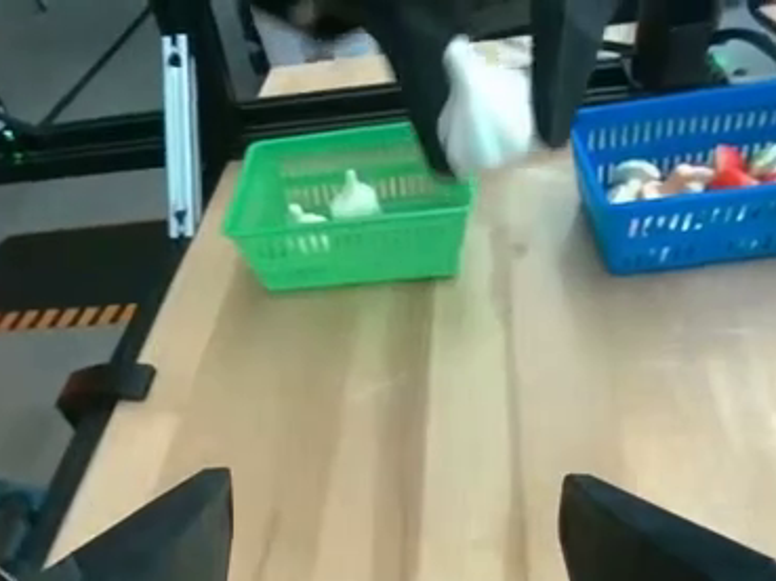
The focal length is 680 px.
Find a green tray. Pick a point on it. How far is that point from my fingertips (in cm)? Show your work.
Where the fingertips would meet: pixel (402, 499), depth ≈ 10.9 cm
Green tray: pixel (392, 245), depth ≈ 41.0 cm
Forward = object depth − fingertip depth = 41.0 − 10.9 = 30.1 cm
Right of the fingertips ≈ 2.3 cm
Down from the fingertips ≈ -10.1 cm
Total distance = √(forward² + right² + down²) = √(30.1² + 2.3² + (-10.1)²) = 31.8 cm
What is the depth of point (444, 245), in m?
0.409
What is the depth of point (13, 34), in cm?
353.1
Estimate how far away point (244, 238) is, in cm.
41.0
